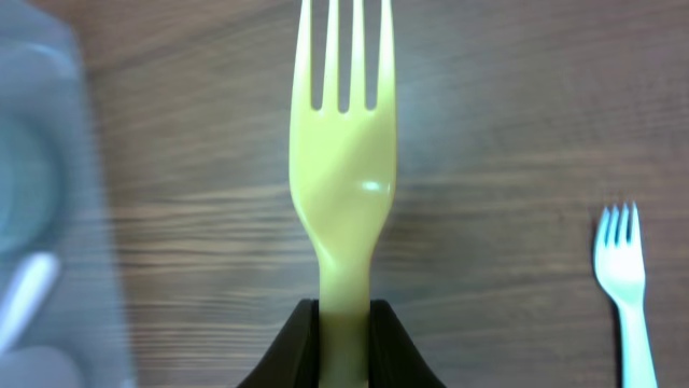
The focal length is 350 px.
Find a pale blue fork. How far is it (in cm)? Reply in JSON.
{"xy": [618, 258], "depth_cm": 19.8}
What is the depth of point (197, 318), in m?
0.242
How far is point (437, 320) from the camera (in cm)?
22.1
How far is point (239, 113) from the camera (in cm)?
23.2
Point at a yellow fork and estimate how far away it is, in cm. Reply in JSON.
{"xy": [342, 143], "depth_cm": 9.8}
